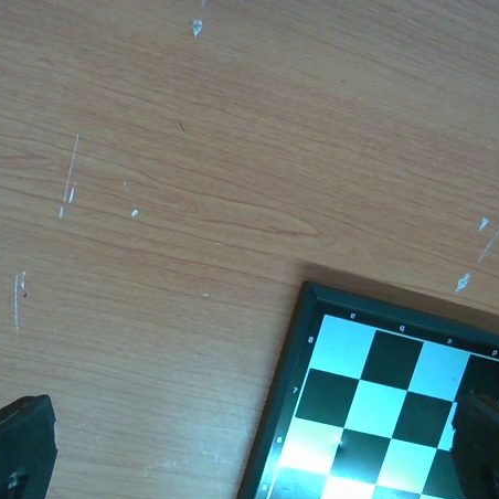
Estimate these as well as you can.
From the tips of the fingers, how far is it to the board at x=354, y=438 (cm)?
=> 18.9
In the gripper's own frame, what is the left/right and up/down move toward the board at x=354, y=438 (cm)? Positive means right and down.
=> (6.1, 13.2)
